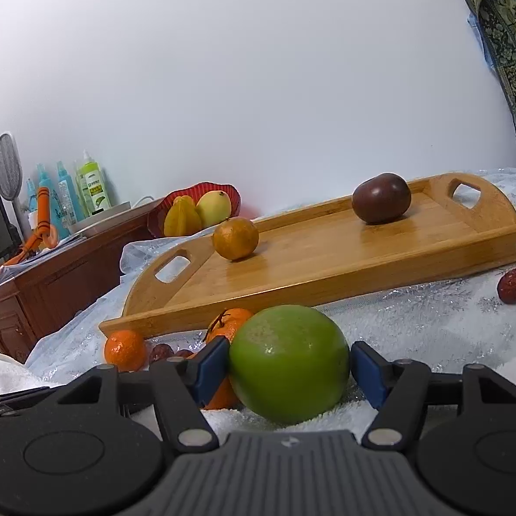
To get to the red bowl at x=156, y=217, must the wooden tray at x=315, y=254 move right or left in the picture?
Left.
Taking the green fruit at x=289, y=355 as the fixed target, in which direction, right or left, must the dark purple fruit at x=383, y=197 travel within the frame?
Left.
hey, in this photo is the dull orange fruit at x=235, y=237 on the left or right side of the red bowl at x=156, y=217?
Right.
